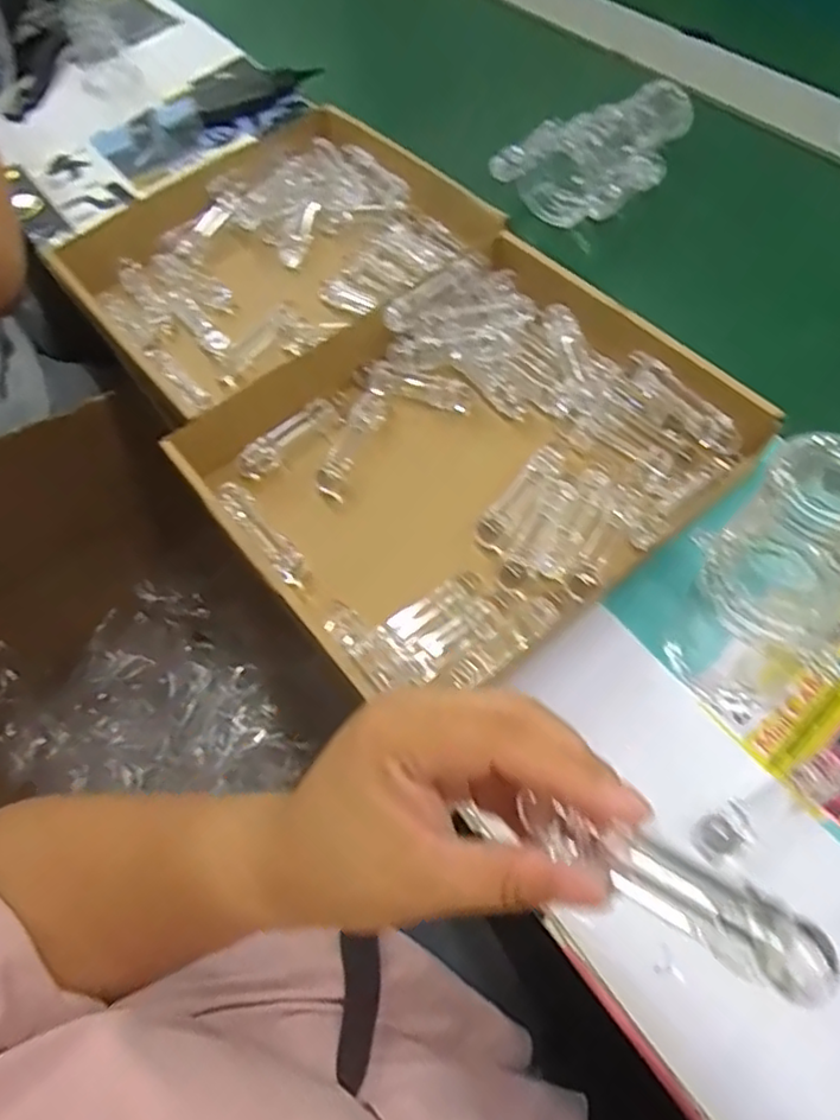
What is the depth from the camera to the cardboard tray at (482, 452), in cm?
50.2
